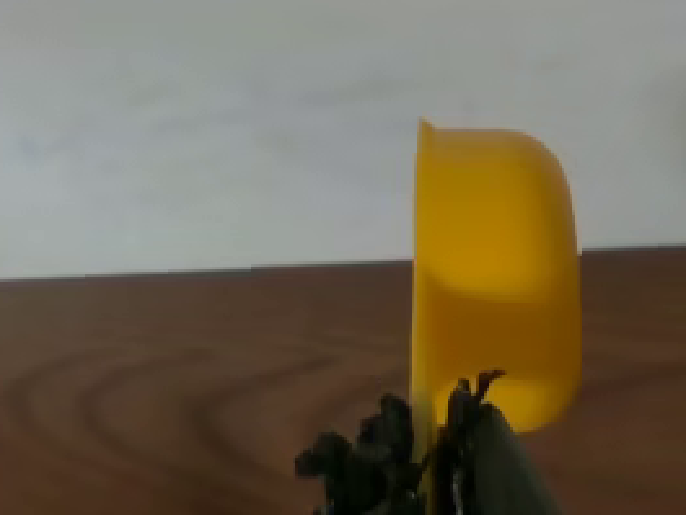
Q1. Nearer to camera: the point at column 288, row 472, or the point at column 617, row 130? Format: JSON
A1. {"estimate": "point at column 617, row 130"}

Q2. How far from the camera would you say the point at column 651, row 200 is, in cm? Format: JSON
A2. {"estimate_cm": 39.3}

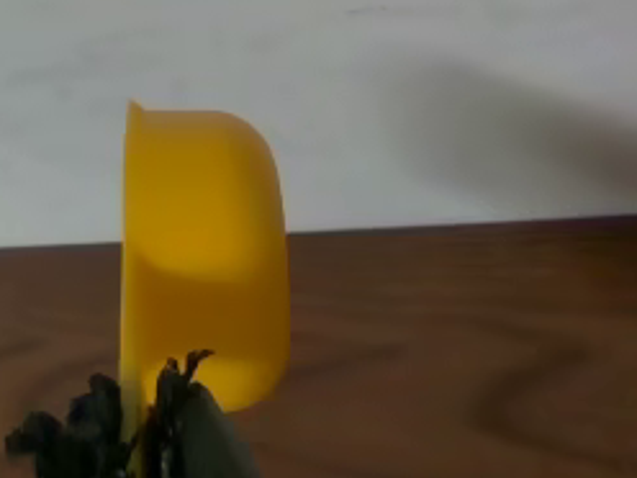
Q3. Nearer to camera: the point at column 3, row 332, or the point at column 543, row 307? Format: JSON
A3. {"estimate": "point at column 543, row 307"}

Q4. How far from the camera would you say the point at column 75, row 119 is, in cm? Format: JSON
A4. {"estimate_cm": 40.4}

